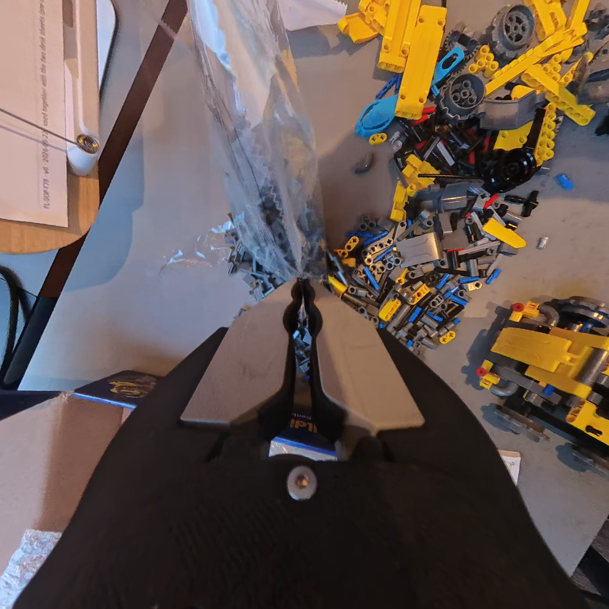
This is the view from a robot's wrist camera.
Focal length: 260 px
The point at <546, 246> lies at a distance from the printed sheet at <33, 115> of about 41.0cm.
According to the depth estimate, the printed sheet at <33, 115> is 16.0cm from the camera.
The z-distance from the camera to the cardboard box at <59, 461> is 21.1cm.
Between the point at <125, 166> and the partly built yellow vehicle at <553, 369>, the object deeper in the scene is the point at <125, 166>.
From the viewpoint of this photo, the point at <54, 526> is 21.6cm away.
